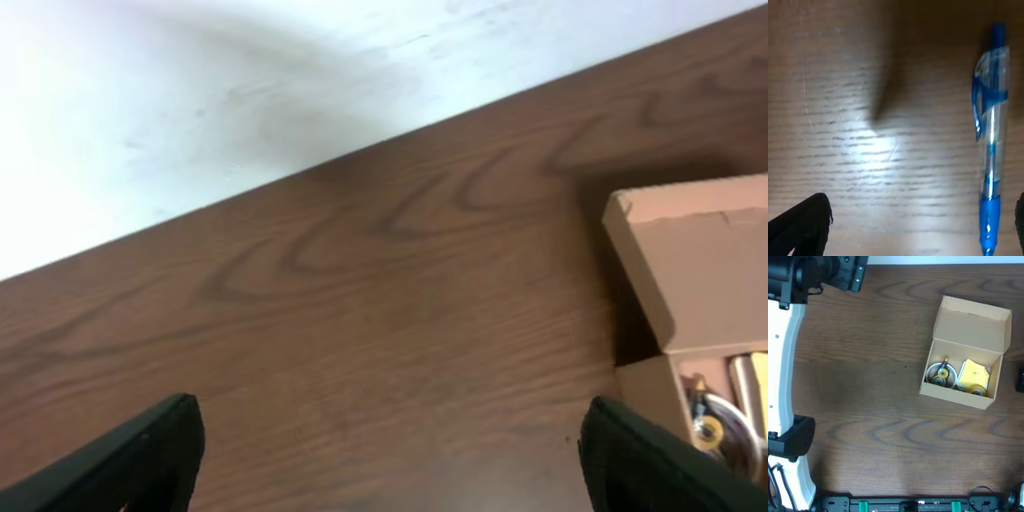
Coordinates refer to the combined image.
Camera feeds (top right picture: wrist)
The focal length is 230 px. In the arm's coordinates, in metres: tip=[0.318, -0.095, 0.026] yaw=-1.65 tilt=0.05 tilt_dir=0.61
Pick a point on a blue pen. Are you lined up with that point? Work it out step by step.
Blue pen: pixel (988, 142)
Spot straight below the gripper: (924, 161)
Error right in the picture ≈ 0.032 m
Error up in the picture ≈ 0.017 m
Picture right, in the arm's axes = (cos(yaw), sin(yaw)) = (cos(-1.65), sin(-1.65)) = (-0.079, -0.997)
Picture up, in the arm's axes = (-sin(yaw), cos(yaw)) = (0.997, -0.079)
Move = error right × picture right + error up × picture up = 0.032 × (-0.079, -0.997) + 0.017 × (0.997, -0.079) = (0.014, -0.033) m
Goal = tip + move = (0.318, -0.095) + (0.014, -0.033) = (0.332, -0.128) m
Length of the move = √(0.014² + (-0.033)²) = 0.036 m
Lined up (within 0.02 m)? 0.036 ≥ 0.02, so no
